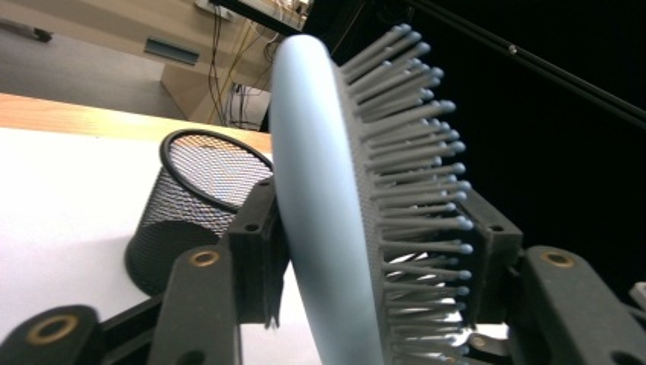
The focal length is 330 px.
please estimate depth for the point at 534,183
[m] 1.02 m
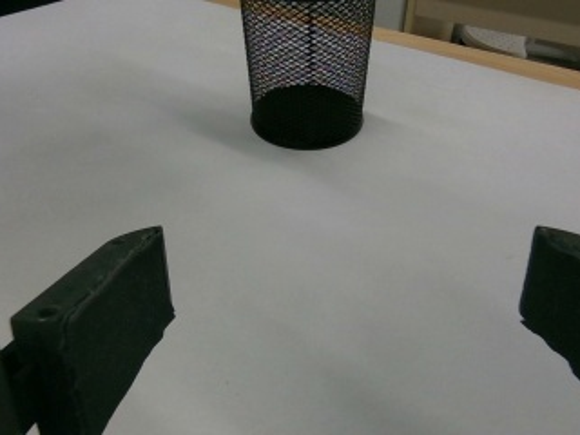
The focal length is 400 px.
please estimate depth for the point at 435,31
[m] 1.58 m
